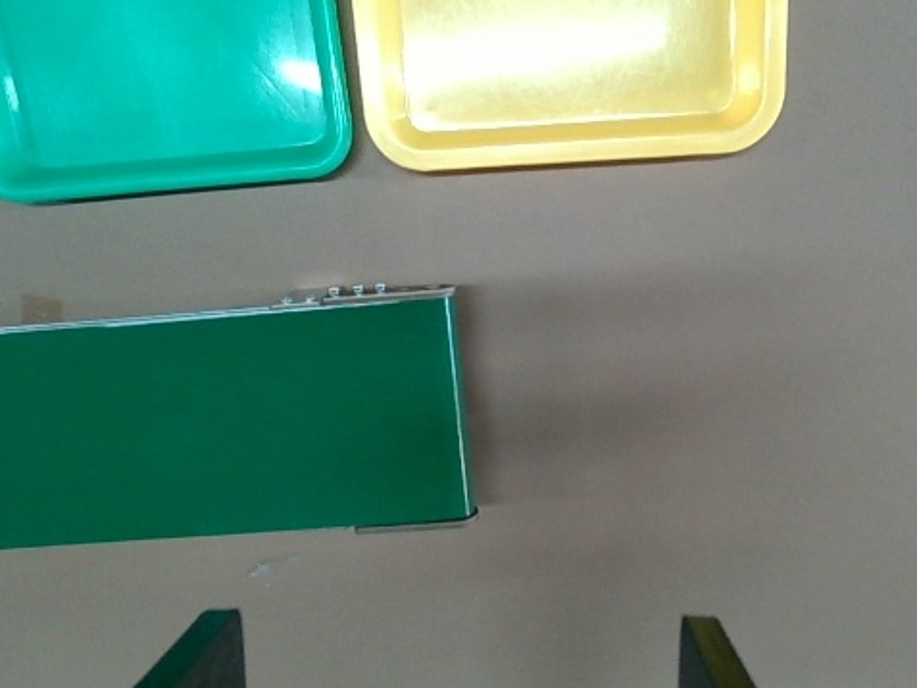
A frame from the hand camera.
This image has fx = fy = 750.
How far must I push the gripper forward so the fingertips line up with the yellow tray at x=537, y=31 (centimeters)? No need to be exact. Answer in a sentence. Along the tool axis, the yellow tray at x=537, y=31 sits beyond the tool tip by 35 centimeters.
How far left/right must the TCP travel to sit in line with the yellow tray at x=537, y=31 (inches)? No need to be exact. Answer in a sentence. To line the gripper up with the yellow tray at x=537, y=31, it needs to move 1 inch to the right.
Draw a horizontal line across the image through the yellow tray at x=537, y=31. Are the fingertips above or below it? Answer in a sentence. In the image, the fingertips are below the yellow tray at x=537, y=31.
